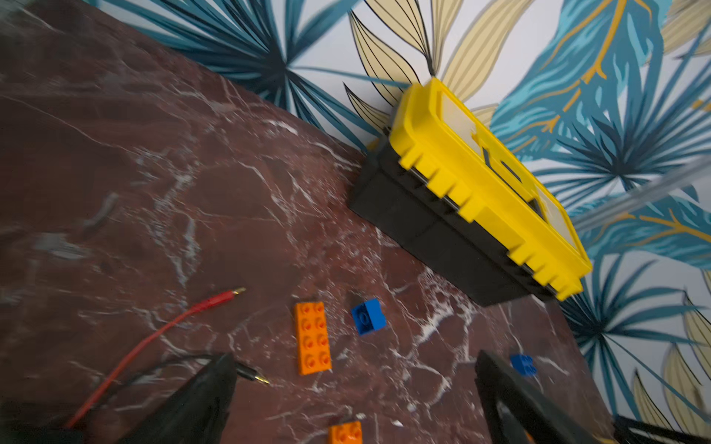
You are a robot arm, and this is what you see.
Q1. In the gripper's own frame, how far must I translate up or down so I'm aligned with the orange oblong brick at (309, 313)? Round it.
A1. 12 cm down

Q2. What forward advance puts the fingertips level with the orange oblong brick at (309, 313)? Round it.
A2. 14 cm

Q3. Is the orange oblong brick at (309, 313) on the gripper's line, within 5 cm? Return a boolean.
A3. false

